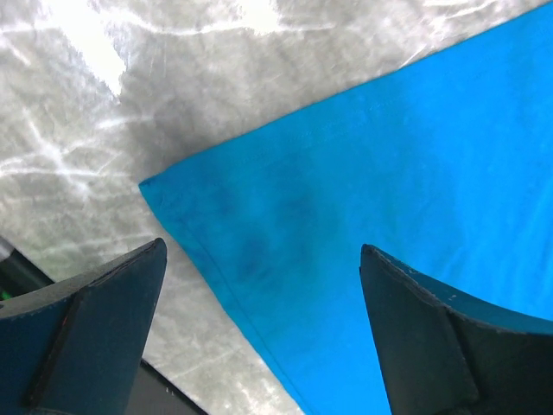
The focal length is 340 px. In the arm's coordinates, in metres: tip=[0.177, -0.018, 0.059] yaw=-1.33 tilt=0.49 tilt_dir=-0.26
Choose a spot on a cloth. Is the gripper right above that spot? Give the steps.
Cloth: at (346, 217)
Where the gripper would land: (243, 202)
Offset right in the picture ≈ 0.065 m
Offset up in the picture ≈ -0.016 m
Picture right, in the arm's axes = (cos(yaw), sin(yaw)) = (cos(-1.33), sin(-1.33)) = (0.238, -0.971)
Picture up, in the arm's axes = (-sin(yaw), cos(yaw)) = (0.971, 0.238)
Move = offset right × picture right + offset up × picture up = 0.065 × (0.238, -0.971) + (-0.016) × (0.971, 0.238) = (0.000, -0.067) m
New position = tip + move = (0.177, -0.018) + (0.000, -0.067) = (0.177, -0.085) m
Length of the move = √(0.000² + (-0.067)²) = 0.067 m
Lined up (within 0.02 m)? 0.067 ≥ 0.02, so no
